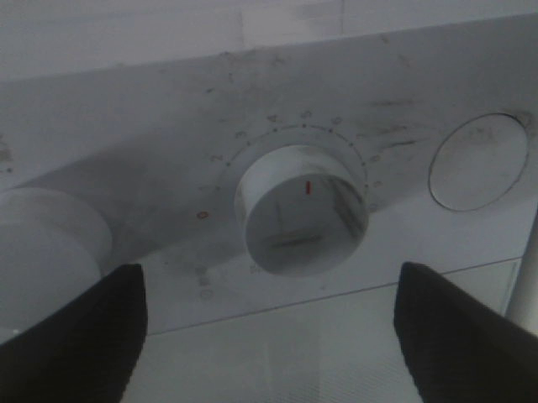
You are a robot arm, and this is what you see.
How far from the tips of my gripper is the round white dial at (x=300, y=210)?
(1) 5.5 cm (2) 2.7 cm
(2)
